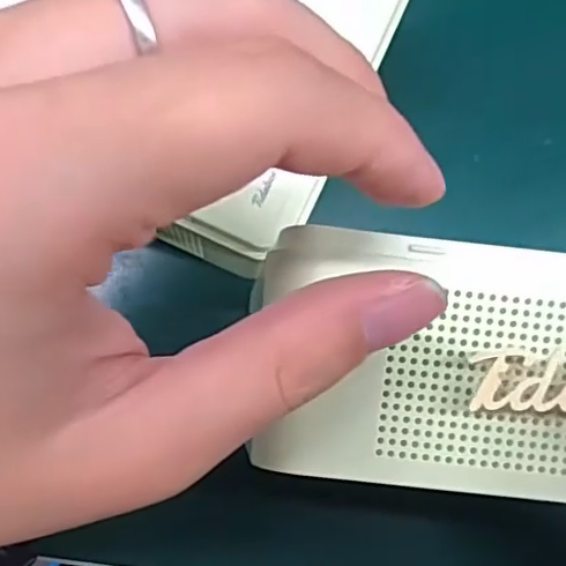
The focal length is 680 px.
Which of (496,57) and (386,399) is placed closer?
(386,399)

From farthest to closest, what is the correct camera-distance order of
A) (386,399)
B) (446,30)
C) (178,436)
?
(446,30) → (386,399) → (178,436)

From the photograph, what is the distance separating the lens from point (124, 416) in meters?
0.101

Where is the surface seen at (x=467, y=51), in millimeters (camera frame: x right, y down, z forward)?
(67, -82, 272)

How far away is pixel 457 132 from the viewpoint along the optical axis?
10.41 inches

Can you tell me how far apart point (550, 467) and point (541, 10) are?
7.70 inches

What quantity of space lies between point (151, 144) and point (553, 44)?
0.783 ft

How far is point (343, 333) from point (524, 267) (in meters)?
0.060

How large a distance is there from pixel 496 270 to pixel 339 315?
5.5 cm

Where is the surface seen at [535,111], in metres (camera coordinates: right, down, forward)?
(0.093, -0.061, 0.273)

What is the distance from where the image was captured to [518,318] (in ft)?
0.489

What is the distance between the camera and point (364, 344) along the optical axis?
11.1cm

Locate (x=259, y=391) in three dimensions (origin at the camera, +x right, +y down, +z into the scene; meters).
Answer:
(-0.004, 0.018, 0.107)

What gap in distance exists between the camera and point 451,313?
149mm

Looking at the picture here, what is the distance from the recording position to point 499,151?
0.873 feet

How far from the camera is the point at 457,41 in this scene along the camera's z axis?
272 mm

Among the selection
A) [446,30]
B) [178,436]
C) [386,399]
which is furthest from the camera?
[446,30]

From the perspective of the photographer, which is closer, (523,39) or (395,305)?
(395,305)

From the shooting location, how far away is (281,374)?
0.352ft

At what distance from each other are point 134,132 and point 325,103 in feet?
0.091

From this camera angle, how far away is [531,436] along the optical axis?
0.482 feet

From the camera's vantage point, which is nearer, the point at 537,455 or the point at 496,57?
the point at 537,455

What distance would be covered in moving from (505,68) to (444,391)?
169 mm
